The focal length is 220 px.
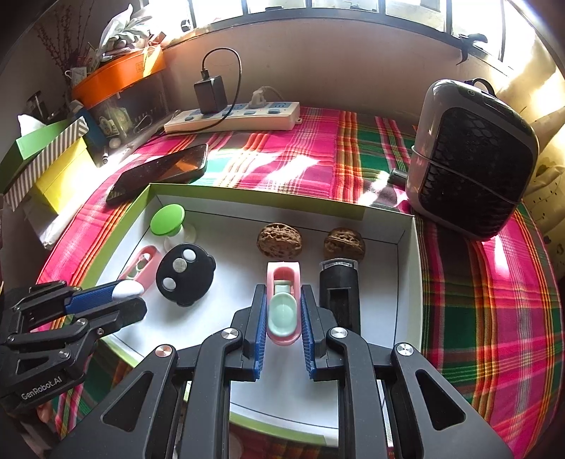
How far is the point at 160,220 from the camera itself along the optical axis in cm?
16.0

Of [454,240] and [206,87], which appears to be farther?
[206,87]

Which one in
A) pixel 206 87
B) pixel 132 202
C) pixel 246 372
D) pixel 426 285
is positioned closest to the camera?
pixel 246 372

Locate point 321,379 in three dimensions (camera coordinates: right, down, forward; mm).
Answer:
(15, 52, 66)

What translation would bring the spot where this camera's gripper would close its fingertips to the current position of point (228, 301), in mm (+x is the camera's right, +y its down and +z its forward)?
(-38, 9, 18)

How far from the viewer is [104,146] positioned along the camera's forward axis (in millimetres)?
381

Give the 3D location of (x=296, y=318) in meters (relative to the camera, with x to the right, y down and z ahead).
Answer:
(0.008, 0.040, 0.103)

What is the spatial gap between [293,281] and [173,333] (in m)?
0.099

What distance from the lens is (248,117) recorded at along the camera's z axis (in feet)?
0.987

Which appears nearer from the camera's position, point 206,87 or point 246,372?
point 246,372

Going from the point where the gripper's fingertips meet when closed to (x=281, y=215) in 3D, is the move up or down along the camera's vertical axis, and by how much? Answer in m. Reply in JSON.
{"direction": "up", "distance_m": 0.054}

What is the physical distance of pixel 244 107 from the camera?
33.1cm

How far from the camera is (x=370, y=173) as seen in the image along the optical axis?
0.224 m

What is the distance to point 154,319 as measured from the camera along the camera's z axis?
140 millimetres

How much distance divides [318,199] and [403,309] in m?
0.096

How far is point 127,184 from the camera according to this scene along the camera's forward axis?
9.72 inches

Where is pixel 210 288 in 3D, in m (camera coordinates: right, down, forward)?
(-0.052, 0.039, 0.154)

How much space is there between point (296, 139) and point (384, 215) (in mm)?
195

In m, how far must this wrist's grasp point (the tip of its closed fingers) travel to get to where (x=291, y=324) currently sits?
0.029

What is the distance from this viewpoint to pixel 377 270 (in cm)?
15.0

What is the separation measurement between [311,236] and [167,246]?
0.128 metres

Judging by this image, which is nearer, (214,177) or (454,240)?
(454,240)

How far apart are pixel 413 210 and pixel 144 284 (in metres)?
0.256

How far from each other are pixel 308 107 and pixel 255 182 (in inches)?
10.04

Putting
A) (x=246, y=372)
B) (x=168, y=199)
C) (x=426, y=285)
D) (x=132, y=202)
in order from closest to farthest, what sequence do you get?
(x=246, y=372)
(x=426, y=285)
(x=168, y=199)
(x=132, y=202)

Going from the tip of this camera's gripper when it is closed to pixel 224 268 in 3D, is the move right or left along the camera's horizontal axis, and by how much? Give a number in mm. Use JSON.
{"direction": "left", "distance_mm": 45}

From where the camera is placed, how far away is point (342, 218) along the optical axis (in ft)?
0.517
